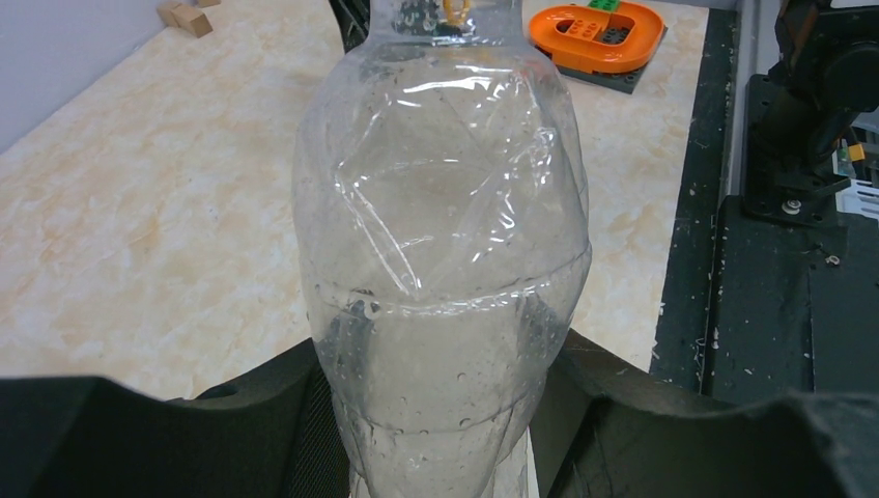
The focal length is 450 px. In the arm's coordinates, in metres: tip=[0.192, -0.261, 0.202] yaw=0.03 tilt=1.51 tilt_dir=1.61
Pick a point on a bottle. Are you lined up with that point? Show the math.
Bottle: pixel (422, 267)
Where the gripper would land if lowered vertically: (474, 443)
Error right in the image ≈ 0.004 m
Error up in the image ≈ -0.033 m (measured parallel to the ground, though from here the point appears above the landing spot)
Image right, in the arm's axes = (cos(yaw), sin(yaw)) = (cos(0.03), sin(0.03)) = (1.000, 0.030)
Image up, in the arm's axes = (-sin(yaw), cos(yaw)) = (-0.030, 1.000)
Move = error right × image right + error up × image up = 0.004 × (1.000, 0.030) + (-0.033) × (-0.030, 1.000) = (0.005, -0.033) m
New position = tip + move = (0.192, -0.261) + (0.005, -0.033) = (0.197, -0.294) m
Distance to move = √(0.005² + (-0.033)²) = 0.033 m
Lined up (within 0.02 m)? 0.033 ≥ 0.02, so no
